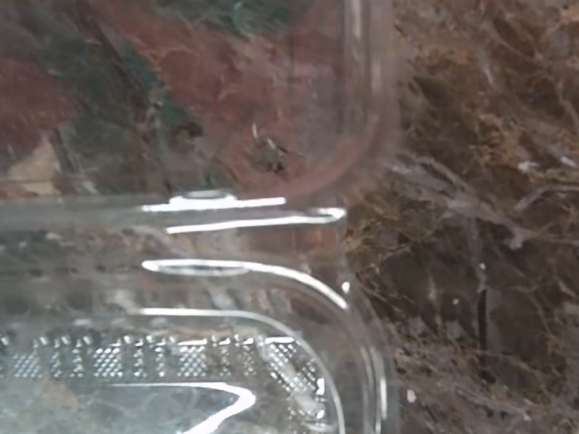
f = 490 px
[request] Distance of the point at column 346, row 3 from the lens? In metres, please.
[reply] 0.151 metres
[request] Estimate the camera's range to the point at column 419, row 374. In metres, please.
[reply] 0.140 metres
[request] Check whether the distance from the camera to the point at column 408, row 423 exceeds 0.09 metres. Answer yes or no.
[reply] yes
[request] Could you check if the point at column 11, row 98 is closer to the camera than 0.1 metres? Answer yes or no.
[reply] no
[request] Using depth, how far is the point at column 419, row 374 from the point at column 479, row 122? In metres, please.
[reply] 0.072 metres
